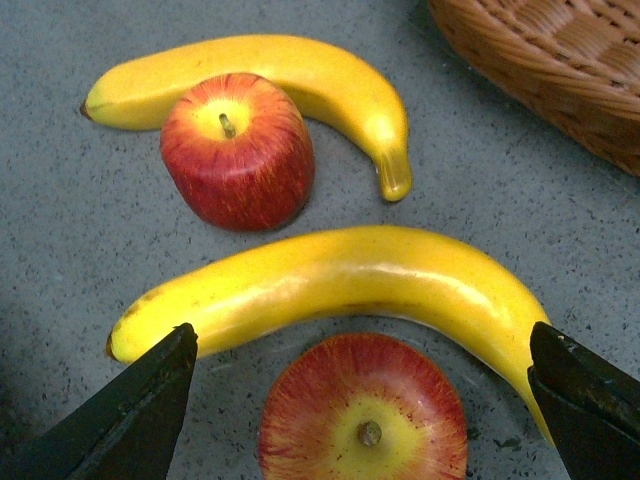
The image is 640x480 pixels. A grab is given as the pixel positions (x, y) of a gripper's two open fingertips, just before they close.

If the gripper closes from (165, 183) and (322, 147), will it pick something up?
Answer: Yes

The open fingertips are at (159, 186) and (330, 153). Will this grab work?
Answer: Yes

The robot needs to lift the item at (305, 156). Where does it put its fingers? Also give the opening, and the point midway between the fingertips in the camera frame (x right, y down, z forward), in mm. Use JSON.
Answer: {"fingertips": [[157, 197], [328, 139]], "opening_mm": 85, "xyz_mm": [-35, -37, 188]}

